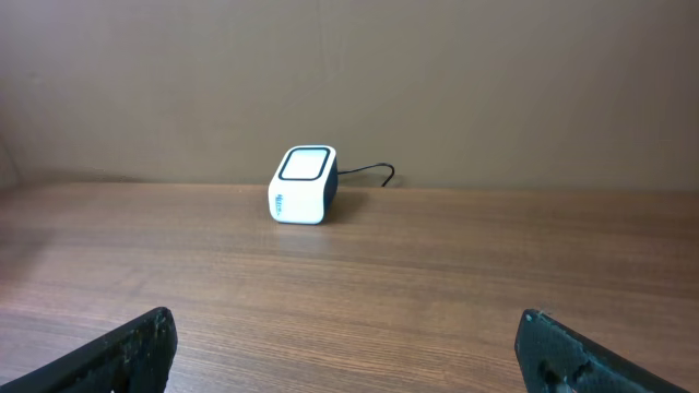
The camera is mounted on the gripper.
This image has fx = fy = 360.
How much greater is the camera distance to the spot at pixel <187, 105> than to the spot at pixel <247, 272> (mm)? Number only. 244
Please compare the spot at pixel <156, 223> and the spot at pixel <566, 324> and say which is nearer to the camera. spot at pixel <566, 324>
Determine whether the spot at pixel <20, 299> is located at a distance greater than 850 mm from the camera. No.
